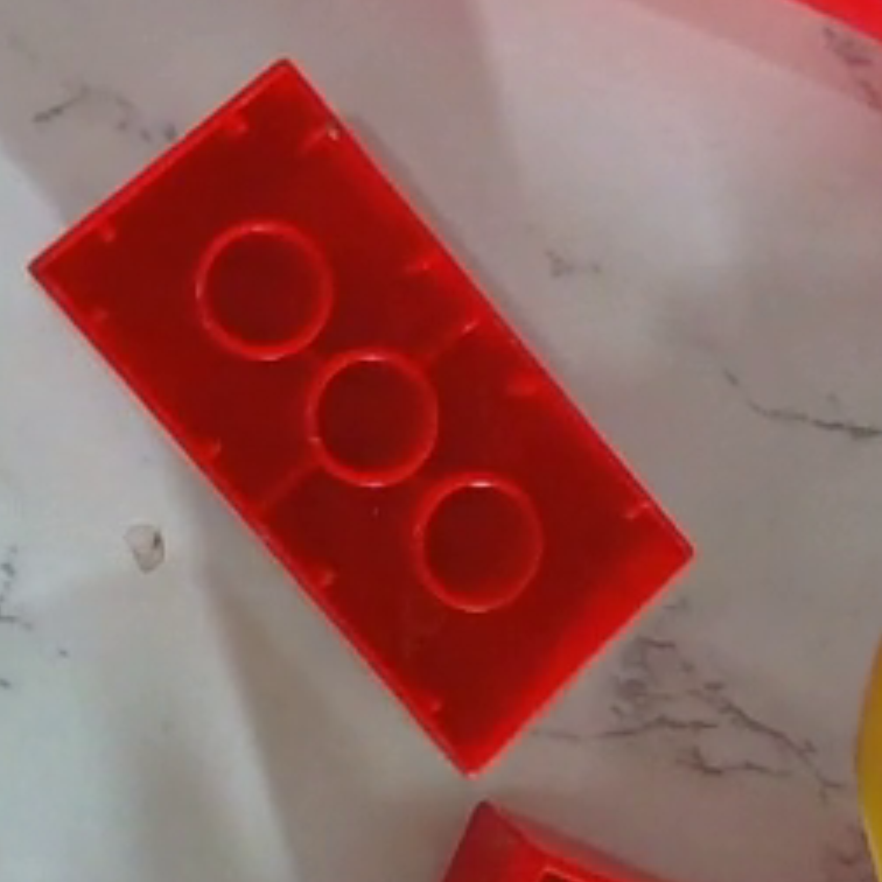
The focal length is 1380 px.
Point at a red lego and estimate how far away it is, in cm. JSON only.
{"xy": [257, 285], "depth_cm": 13.1}
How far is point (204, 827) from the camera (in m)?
0.145
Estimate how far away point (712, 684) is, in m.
0.159
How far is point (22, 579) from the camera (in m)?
0.143
